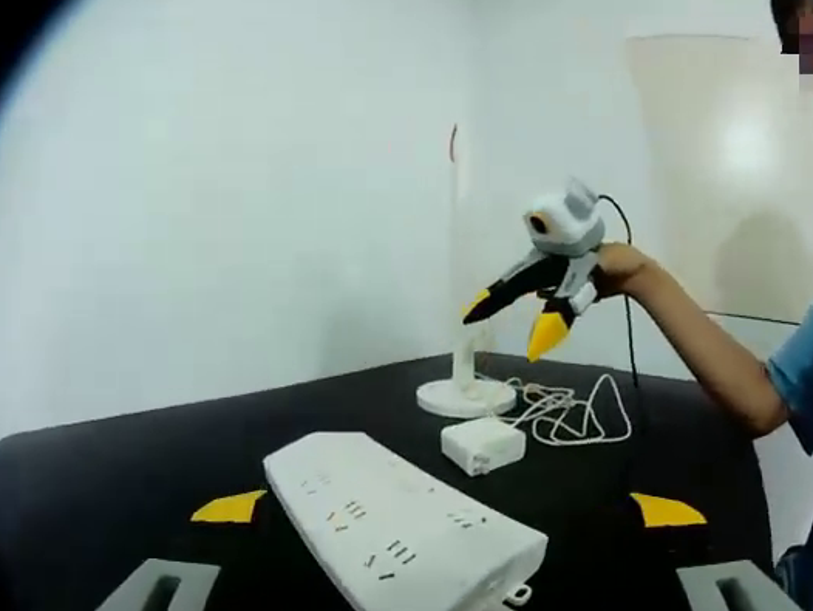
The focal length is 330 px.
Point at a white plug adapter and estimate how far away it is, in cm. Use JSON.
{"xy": [479, 446], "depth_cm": 27.8}
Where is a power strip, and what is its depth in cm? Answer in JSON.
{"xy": [421, 556], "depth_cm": 13.6}
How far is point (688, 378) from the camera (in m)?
0.551
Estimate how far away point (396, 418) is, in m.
0.406
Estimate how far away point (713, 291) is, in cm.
49.6
